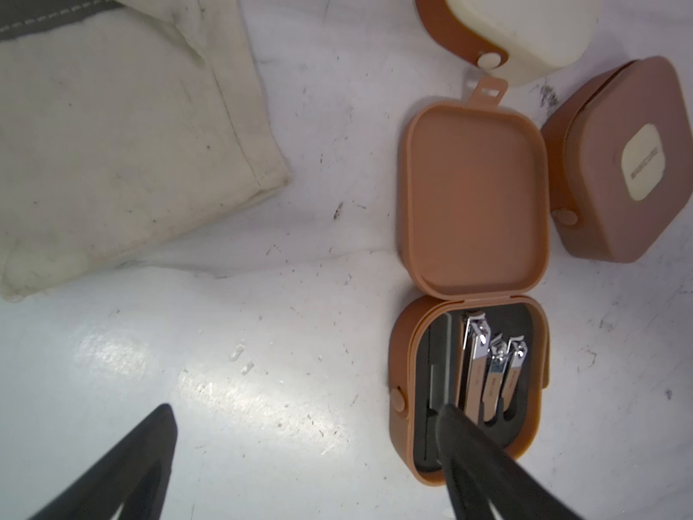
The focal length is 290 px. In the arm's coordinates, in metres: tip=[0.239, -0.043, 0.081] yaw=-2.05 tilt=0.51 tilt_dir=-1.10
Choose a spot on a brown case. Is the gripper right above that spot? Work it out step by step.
Brown case: pixel (618, 134)
Going straight down, the gripper lands at: (274, 348)
Gap right in the image: about 0.213 m
Gap up in the image: about 0.114 m
Image right, in the arm's axes = (cos(yaw), sin(yaw)) = (cos(-2.05), sin(-2.05)) = (-0.461, -0.887)
Image up, in the arm's axes = (-sin(yaw), cos(yaw)) = (0.887, -0.461)
Move = gap right * image right + gap up * image up = 0.213 * (-0.461, -0.887) + 0.114 * (0.887, -0.461) = (0.003, -0.241) m
Target = tip + move = (0.239, -0.043) + (0.003, -0.241) = (0.242, -0.284) m
Length of the move = sqrt(0.003^2 + (-0.241)^2) = 0.241 m
Lined up (within 0.02 m)? 0.241 >= 0.02, so no
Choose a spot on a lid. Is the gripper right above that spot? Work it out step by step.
Lid: pixel (474, 163)
Going straight down, the gripper lands at: (274, 348)
Gap right in the image: about 0.125 m
Gap up in the image: about 0.098 m
Image right, in the arm's axes = (cos(yaw), sin(yaw)) = (cos(-2.05), sin(-2.05)) = (-0.461, -0.887)
Image up, in the arm's axes = (-sin(yaw), cos(yaw)) = (0.887, -0.461)
Move = gap right * image right + gap up * image up = 0.125 * (-0.461, -0.887) + 0.098 * (0.887, -0.461) = (0.029, -0.156) m
Target = tip + move = (0.239, -0.043) + (0.029, -0.156) = (0.268, -0.199) m
Length of the move = sqrt(0.029^2 + (-0.156)^2) = 0.159 m
Lined up (within 0.02 m)? 0.159 >= 0.02, so no
